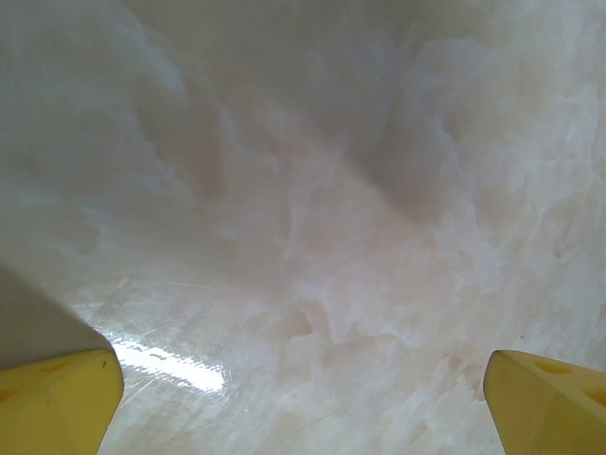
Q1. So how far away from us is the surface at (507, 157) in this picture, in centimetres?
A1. 13.7 cm

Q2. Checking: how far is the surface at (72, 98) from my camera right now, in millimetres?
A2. 69 mm

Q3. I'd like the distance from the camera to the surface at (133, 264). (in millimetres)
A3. 85 mm

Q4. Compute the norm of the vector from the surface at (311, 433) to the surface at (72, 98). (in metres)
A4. 0.131 m

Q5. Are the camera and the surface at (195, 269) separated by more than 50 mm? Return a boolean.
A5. true

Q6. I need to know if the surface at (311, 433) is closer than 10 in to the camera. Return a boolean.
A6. true

